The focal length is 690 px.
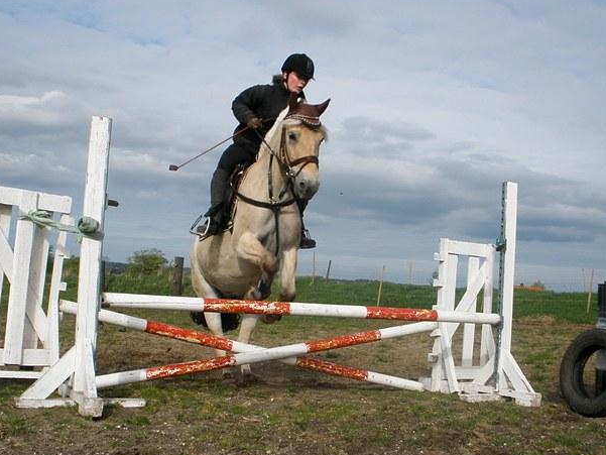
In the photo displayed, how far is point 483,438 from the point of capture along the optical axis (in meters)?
3.93

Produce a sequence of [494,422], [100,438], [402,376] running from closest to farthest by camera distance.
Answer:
[100,438]
[494,422]
[402,376]

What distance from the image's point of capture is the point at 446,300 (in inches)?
245

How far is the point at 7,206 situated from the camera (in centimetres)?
551

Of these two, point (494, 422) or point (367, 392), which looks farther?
point (367, 392)

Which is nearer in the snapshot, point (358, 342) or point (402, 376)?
point (358, 342)

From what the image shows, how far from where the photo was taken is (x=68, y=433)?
3833 millimetres

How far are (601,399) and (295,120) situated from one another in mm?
2985

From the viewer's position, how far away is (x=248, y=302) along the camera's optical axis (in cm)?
510

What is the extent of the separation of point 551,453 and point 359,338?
1982mm

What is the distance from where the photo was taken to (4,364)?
543 centimetres

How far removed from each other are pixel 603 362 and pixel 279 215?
8.93 feet

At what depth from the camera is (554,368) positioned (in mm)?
7584

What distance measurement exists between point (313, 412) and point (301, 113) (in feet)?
7.07

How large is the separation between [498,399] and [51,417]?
349 cm

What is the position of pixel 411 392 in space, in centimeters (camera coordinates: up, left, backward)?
(-139, -91, -579)

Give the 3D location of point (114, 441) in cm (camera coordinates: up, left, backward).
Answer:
(-113, 100, -365)

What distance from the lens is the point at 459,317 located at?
5.67 meters

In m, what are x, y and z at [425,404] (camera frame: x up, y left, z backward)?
(-1.32, -0.91, -5.17)

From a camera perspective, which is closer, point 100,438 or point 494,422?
point 100,438

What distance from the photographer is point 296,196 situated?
5.32 metres

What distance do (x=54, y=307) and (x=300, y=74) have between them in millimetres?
2738

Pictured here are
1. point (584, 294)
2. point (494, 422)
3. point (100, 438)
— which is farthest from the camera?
point (584, 294)
